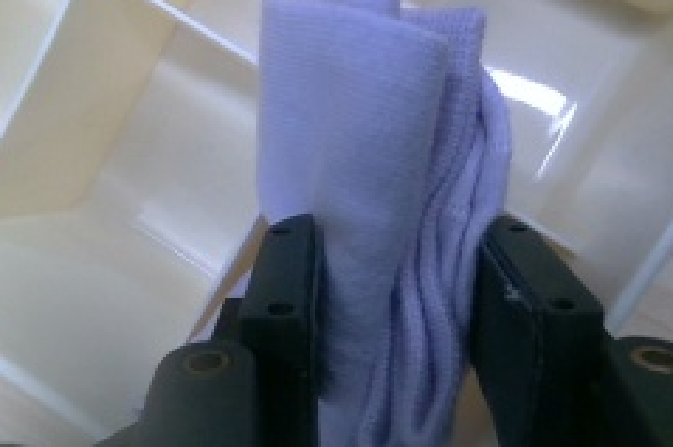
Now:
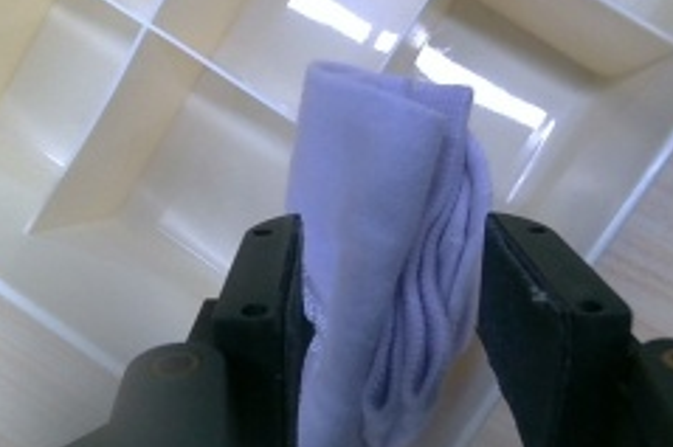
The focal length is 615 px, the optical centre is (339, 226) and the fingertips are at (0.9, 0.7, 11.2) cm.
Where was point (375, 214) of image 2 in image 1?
[360, 183]
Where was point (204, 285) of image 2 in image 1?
[188, 288]
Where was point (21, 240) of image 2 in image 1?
out of view
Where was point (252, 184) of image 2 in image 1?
[238, 167]
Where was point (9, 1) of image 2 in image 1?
out of view
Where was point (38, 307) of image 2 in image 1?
out of view
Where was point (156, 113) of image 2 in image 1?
[116, 81]
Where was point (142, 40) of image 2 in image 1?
out of view
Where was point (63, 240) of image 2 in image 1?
[5, 236]
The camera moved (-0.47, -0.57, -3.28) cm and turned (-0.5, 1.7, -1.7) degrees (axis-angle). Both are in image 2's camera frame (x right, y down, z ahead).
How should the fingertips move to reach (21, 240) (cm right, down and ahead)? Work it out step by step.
Match in image 1: out of view, so can't triangulate
Estimated depth ≈ 15.5 cm
Right of the camera = (x - centre x) · depth / focal length = (21 - 339) · 15.5 / 615 = -8.0 cm
Down from the camera = (y - centre y) · depth / focal length = (240 - 226) · 15.5 / 615 = 0.4 cm
Offset = (right, down, depth) - fingertips = (-8.0, 0.4, 15.5) - (0.9, 0.7, 11.2) = (-8.9, -0.3, 4.3) cm
Between the fingers? no
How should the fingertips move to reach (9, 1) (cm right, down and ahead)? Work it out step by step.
Match in image 1: out of view, so can't triangulate
Estimated depth ≈ 18.7 cm
Right of the camera ≈ -10.1 cm
Down from the camera ≈ -7.0 cm
Offset = (right, down, depth) - fingertips = (-10.1, -7.0, 18.7) - (0.9, 0.7, 11.2) = (-11.0, -7.7, 7.5) cm
Between the fingers? no
